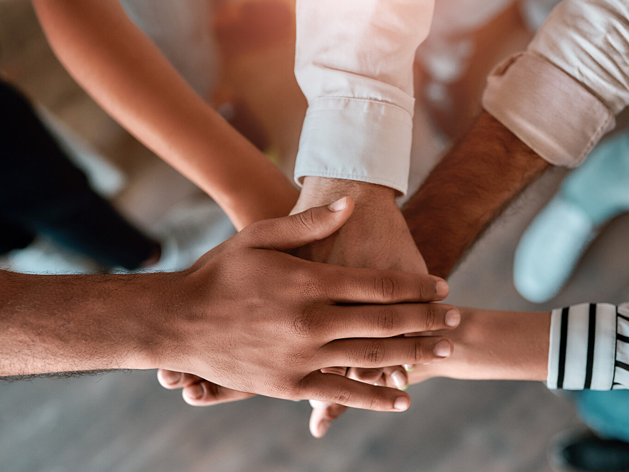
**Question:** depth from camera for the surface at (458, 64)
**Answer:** About 38.2 in

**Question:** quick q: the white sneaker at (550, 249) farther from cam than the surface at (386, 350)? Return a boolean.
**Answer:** True

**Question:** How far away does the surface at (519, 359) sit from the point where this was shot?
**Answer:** About 22.2 in

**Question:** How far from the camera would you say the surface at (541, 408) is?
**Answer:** About 35.7 in

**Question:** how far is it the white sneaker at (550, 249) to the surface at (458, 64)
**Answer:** About 14.5 in

